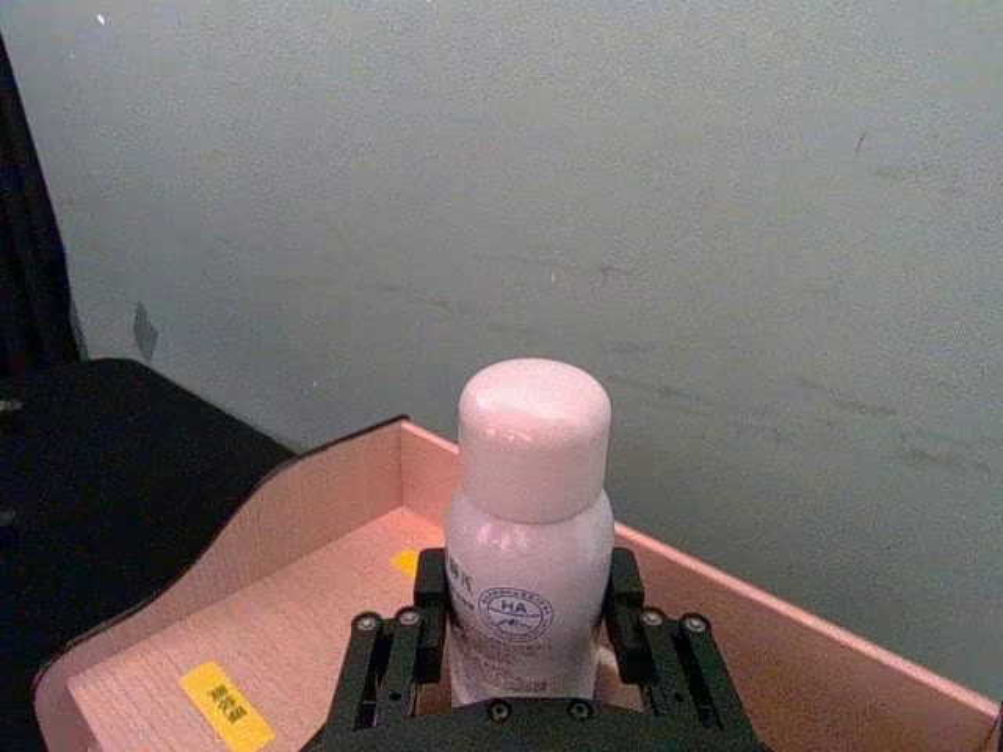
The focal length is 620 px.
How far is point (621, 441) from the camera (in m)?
0.353
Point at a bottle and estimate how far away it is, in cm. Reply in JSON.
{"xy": [530, 516], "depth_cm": 13.1}
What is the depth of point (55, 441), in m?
0.580
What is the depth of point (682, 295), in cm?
30.6
